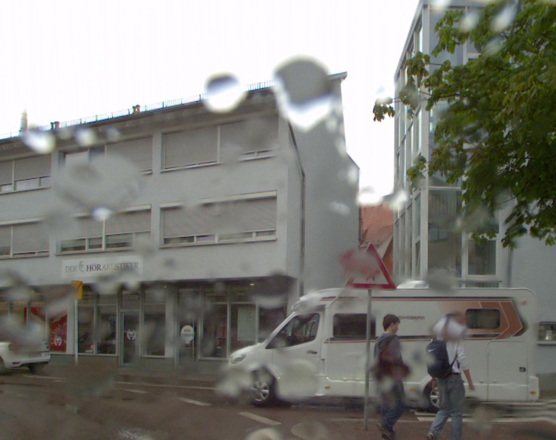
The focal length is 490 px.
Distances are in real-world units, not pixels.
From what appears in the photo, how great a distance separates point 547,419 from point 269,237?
10.1m

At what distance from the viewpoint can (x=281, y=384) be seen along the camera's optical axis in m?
10.4

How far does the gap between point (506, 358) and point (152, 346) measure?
713 inches

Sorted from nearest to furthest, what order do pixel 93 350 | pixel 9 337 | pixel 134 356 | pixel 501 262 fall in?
pixel 501 262
pixel 9 337
pixel 93 350
pixel 134 356

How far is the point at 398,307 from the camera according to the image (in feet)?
33.3

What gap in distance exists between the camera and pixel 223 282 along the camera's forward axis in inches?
688

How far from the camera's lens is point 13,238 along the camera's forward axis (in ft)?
71.2

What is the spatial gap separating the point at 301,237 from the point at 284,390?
745cm

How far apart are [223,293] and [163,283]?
241cm

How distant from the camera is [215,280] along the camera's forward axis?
57.4ft

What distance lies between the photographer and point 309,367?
1040 centimetres

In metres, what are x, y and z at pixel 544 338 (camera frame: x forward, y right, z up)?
(9.38, 5.46, -2.33)

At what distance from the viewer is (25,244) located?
21.3 metres

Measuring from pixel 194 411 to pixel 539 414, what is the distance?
6.91 meters

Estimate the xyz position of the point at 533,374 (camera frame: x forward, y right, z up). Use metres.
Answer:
(9.28, 5.26, -3.05)

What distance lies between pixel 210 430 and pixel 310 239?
11109mm

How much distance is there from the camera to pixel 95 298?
66.6 ft

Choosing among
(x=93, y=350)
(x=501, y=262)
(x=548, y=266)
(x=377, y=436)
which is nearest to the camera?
(x=377, y=436)

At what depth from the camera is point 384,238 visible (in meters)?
30.0

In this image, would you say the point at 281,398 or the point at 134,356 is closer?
the point at 281,398

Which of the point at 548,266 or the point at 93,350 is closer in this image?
the point at 548,266

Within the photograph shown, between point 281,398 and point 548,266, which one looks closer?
point 281,398

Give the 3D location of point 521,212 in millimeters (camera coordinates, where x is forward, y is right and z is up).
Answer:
(7106, 3574, 106)
